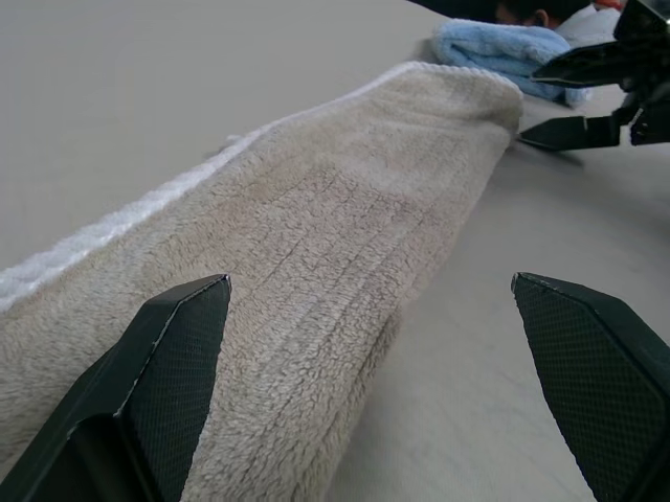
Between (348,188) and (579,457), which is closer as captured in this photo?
(579,457)

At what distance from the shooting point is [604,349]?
69 millimetres

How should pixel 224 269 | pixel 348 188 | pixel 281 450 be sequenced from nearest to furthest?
pixel 281 450 < pixel 224 269 < pixel 348 188

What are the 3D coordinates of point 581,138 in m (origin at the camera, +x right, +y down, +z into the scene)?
(0.177, -0.082, 0.291)

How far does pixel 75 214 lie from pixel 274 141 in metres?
0.08

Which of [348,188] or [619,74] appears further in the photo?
[619,74]

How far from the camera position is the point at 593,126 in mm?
289

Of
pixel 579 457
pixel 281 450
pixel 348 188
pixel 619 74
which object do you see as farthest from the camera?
pixel 619 74

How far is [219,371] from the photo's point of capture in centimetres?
10.3

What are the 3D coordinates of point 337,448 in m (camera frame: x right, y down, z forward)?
(0.001, 0.050, 0.105)

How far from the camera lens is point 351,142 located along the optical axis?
20.2cm

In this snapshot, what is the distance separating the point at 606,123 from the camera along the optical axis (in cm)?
28.5

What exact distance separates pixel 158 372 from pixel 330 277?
0.07 metres

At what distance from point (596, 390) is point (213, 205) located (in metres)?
0.12

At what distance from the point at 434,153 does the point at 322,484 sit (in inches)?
6.62

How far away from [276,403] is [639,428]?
0.241 feet

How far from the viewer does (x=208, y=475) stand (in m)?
0.09

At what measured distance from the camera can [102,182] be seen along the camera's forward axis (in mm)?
173

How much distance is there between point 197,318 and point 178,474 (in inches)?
1.07

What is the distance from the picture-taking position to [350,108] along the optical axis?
0.772 ft

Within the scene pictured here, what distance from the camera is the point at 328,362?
0.373 feet

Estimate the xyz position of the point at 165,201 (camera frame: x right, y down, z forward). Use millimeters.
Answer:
(-60, -19, 147)
